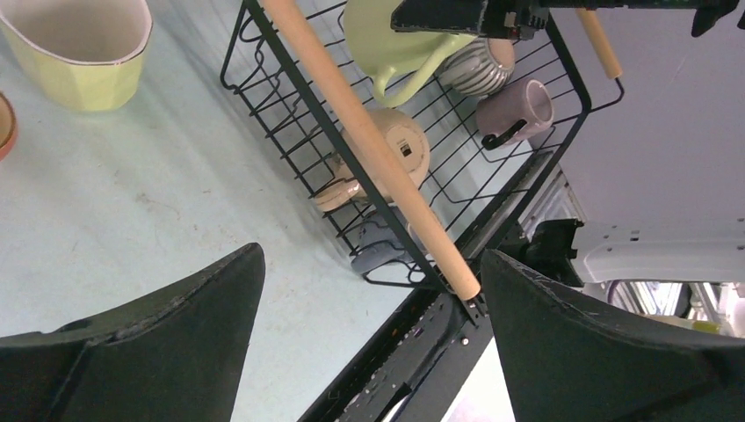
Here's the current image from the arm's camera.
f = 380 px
**Along the gripper's forward direction, how far do the fingertips have left to the wooden handle near column 381, row 164?
(1) 107 millimeters (2) 73 millimeters**
1

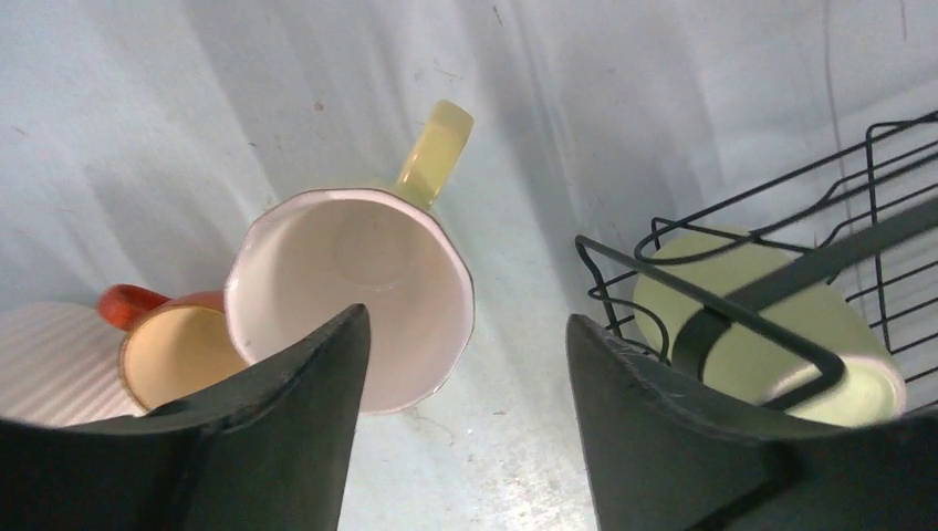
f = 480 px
**Along the gripper's forward direction, how far do the fingertips have left to the orange-red cup near column 180, row 356?
(1) 38 millimeters (2) 75 millimeters**
1

